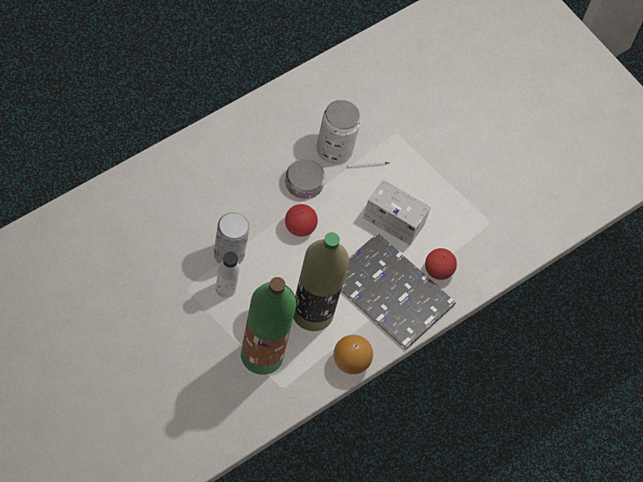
The distance from the camera to the spot at pixel (412, 210) is 371 centimeters.
Looking through the camera, the book at pixel (394, 291) is about 368 centimeters away.
The estimated depth of the spot at pixel (355, 261) from the camera is 370 centimeters.
